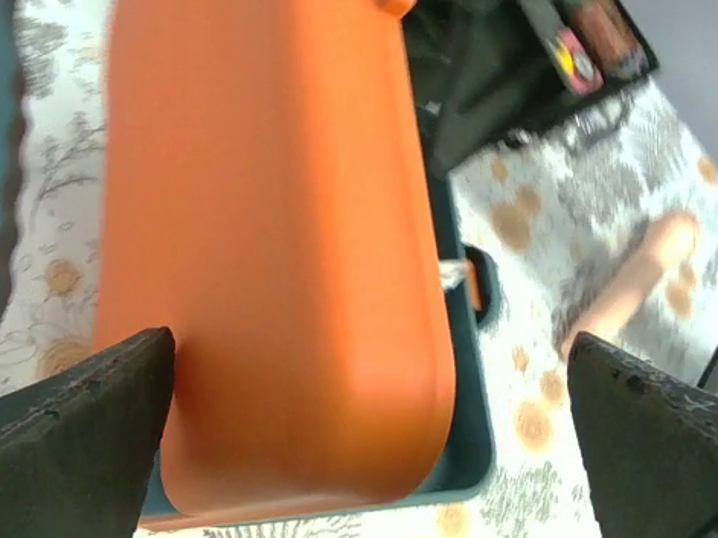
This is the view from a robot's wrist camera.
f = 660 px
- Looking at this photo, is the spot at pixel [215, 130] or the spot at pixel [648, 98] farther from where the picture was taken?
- the spot at pixel [648, 98]
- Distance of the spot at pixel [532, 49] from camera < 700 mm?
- Yep
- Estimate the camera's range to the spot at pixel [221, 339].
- Approximately 141 mm.
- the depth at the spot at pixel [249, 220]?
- Close to 138 mm.
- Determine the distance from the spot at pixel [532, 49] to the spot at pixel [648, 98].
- Roughly 539 mm in a straight line.
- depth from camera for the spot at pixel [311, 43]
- Roughly 131 mm from the viewpoint.
